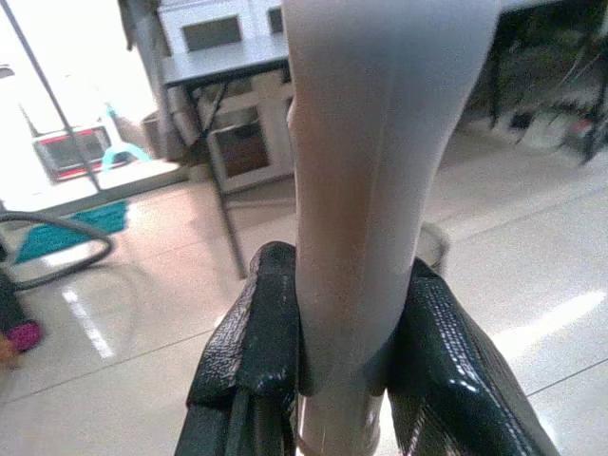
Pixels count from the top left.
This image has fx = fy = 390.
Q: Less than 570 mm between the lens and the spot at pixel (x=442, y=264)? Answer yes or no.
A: no
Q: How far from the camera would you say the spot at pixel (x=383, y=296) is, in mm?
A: about 61 mm
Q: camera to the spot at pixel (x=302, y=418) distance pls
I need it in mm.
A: about 82 mm
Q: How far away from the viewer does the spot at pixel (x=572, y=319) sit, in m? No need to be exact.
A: about 0.89 m
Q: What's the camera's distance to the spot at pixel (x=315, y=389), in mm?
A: about 74 mm
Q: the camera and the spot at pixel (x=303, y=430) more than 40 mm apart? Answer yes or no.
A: yes
